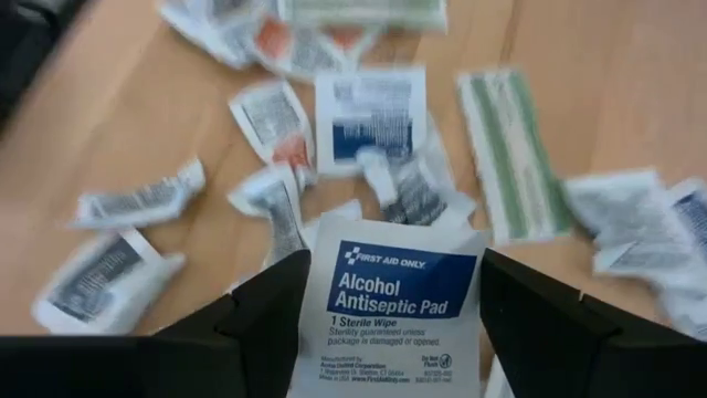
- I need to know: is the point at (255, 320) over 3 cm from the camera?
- Yes
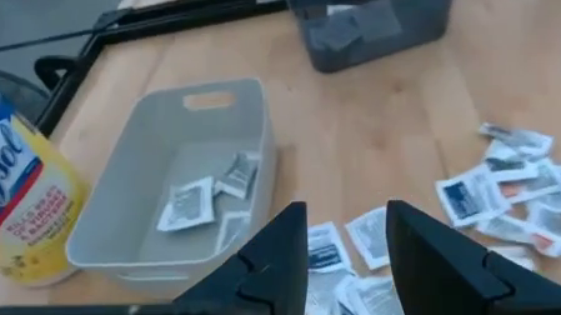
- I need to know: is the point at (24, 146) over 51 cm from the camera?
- No
